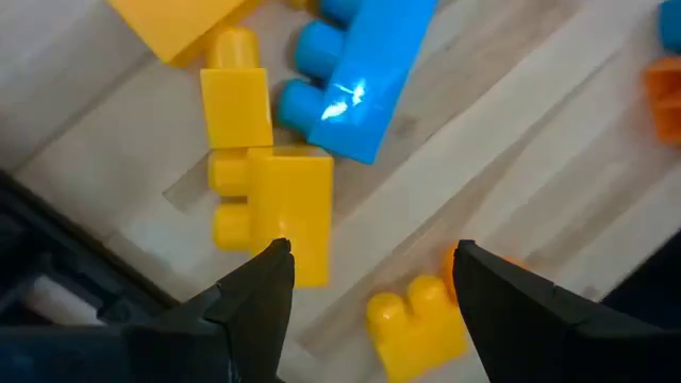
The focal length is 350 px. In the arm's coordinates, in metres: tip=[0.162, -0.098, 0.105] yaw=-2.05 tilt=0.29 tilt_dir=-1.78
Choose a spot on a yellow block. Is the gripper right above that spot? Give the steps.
Yellow block: pixel (284, 173)
Spot straight below the gripper: (333, 205)
Gap right in the image ≈ -0.021 m
Gap up in the image ≈ 0.016 m
Image right, in the arm's axes = (cos(yaw), sin(yaw)) = (cos(-2.05), sin(-2.05)) = (-0.461, -0.887)
Image up, in the arm's axes = (-sin(yaw), cos(yaw)) = (0.887, -0.461)
Move = gap right × image right + gap up × image up = -0.021 × (-0.461, -0.887) + 0.016 × (0.887, -0.461) = (0.024, 0.011) m
Target = tip + move = (0.162, -0.098) + (0.024, 0.011) = (0.186, -0.087) m
Distance to move = √(0.024² + 0.011²) = 0.026 m
Lined up (within 0.02 m)? 0.026 ≥ 0.02, so no
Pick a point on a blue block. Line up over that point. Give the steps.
Blue block: pixel (358, 57)
Spot straight below the gripper: (333, 205)
Gap right in the image ≈ 0.021 m
Gap up in the image ≈ 0.067 m
Image right, in the arm's axes = (cos(yaw), sin(yaw)) = (cos(-2.05), sin(-2.05)) = (-0.461, -0.887)
Image up, in the arm's axes = (-sin(yaw), cos(yaw)) = (0.887, -0.461)
Move = gap right × image right + gap up × image up = 0.021 × (-0.461, -0.887) + 0.067 × (0.887, -0.461) = (0.050, -0.050) m
Target = tip + move = (0.162, -0.098) + (0.050, -0.050) = (0.212, -0.148) m
Distance to move = √(0.050² + (-0.050)²) = 0.071 m
Already lined up (within 0.02 m)? 0.071 ≥ 0.02, so no
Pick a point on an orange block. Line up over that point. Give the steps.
Orange block: pixel (663, 72)
Spot straight below the gripper: (333, 205)
Gap right in the image ≈ 0.261 m
Gap up in the image ≈ 0.064 m
Image right, in the arm's axes = (cos(yaw), sin(yaw)) = (cos(-2.05), sin(-2.05)) = (-0.461, -0.887)
Image up, in the arm's axes = (-sin(yaw), cos(yaw)) = (0.887, -0.461)
Move = gap right × image right + gap up × image up = 0.261 × (-0.461, -0.887) + 0.064 × (0.887, -0.461) = (-0.064, -0.261) m
Target = tip + move = (0.162, -0.098) + (-0.064, -0.261) = (0.098, -0.359) m
Distance to move = √((-0.064)² + (-0.261)²) = 0.269 m
Already lined up (within 0.02 m)? 0.269 ≥ 0.02, so no
